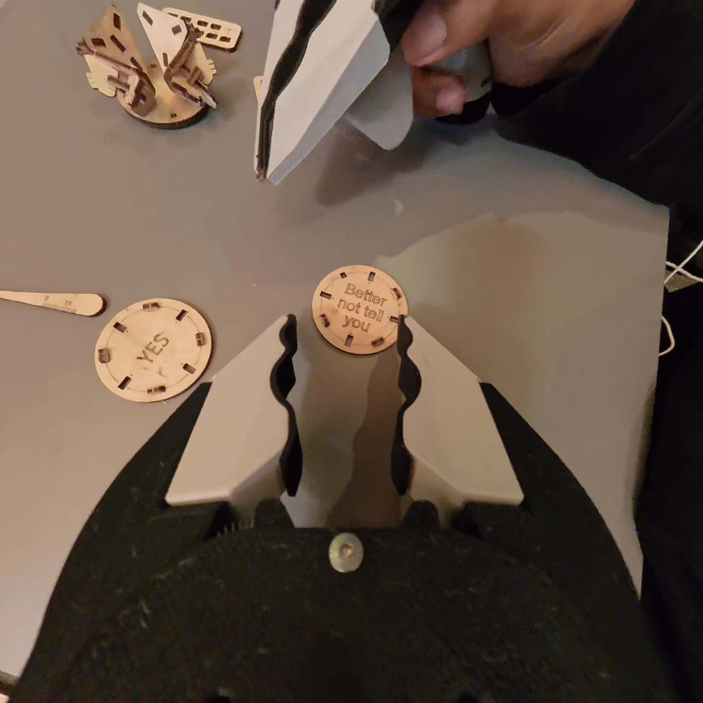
<question>If I'm looking through this camera, how far away is point x=190, y=231?
A) 9.9 in
B) 6.6 in</question>
<answer>B</answer>
<question>Give me the range from the camera to point x=167, y=626.
A) 1.7 in
B) 4.2 in
C) 6.7 in
D) 2.6 in</question>
<answer>A</answer>
<question>Camera distance of point x=679, y=128?
A) 3.3 in
B) 2.3 in
C) 7.0 in
D) 4.8 in</question>
<answer>C</answer>
